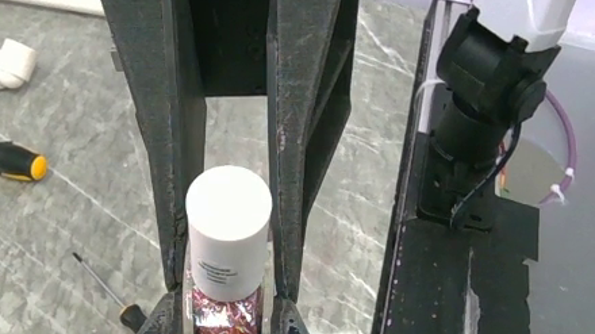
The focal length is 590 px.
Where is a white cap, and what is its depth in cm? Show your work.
Position in the image: (227, 194)
Opposite edges: (189, 233), (267, 233)
Apparent span = 267 - 189 = 78 px
Physical span ≈ 1.4 cm
Depth = focal length * physical span / apparent span = 590 * 1.4 / 78 = 10.6 cm
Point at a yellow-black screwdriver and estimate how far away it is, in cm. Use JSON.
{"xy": [20, 164], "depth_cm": 50.3}
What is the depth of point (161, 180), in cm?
14.3
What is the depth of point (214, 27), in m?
0.174
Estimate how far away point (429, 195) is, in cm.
54.0
